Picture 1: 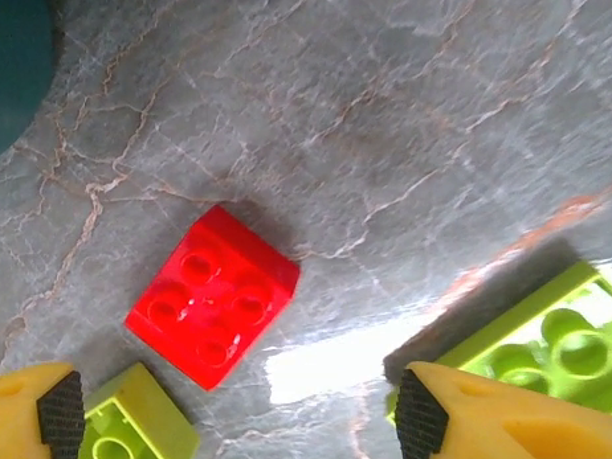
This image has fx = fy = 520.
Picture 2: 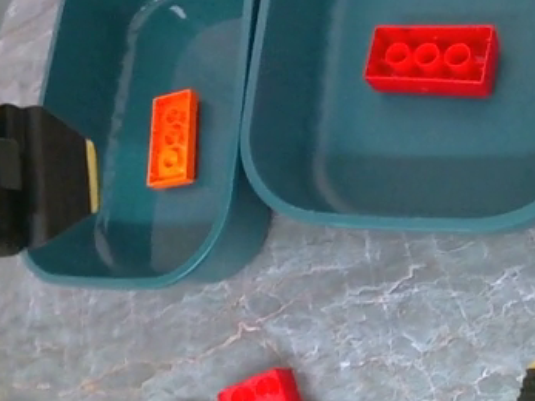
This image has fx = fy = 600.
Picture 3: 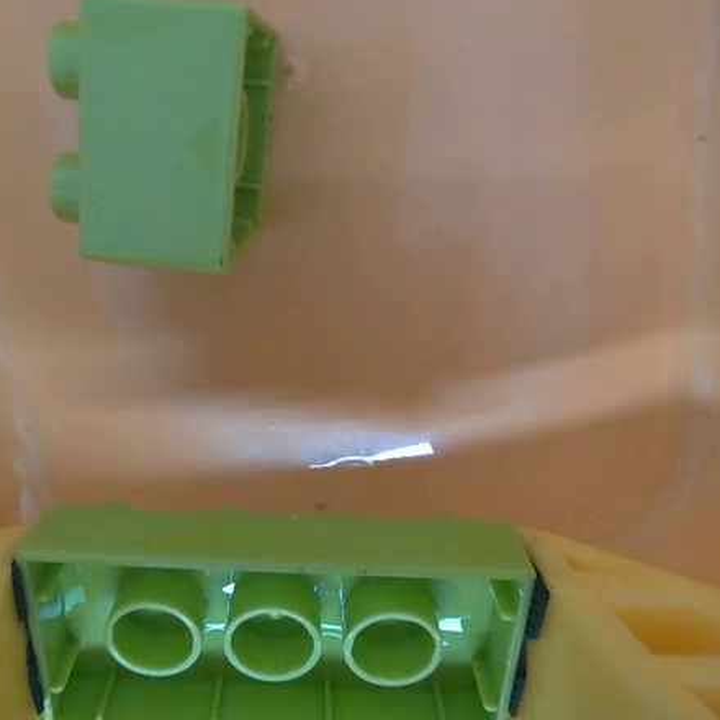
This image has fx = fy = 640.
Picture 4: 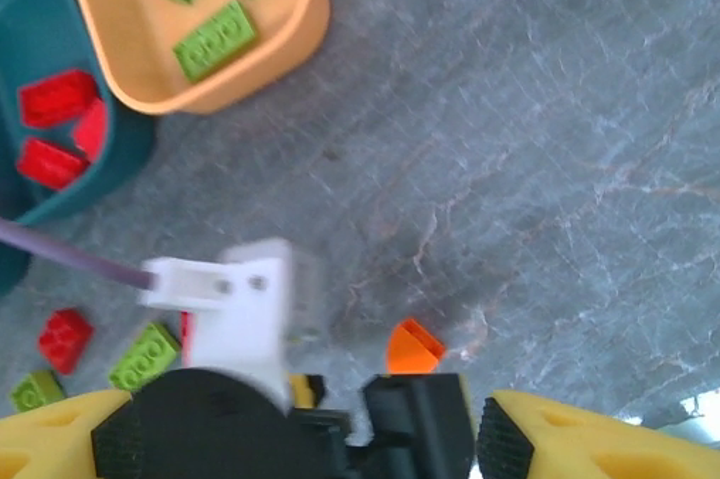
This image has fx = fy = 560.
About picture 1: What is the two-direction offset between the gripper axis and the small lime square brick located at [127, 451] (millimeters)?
Left: 33 millimetres, down: 64 millimetres.
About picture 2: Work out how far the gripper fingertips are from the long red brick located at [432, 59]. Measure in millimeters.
263 millimetres.
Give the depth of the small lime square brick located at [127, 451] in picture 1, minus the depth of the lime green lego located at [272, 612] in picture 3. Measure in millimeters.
77 millimetres.
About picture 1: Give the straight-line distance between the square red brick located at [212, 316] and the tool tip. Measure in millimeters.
43 millimetres.
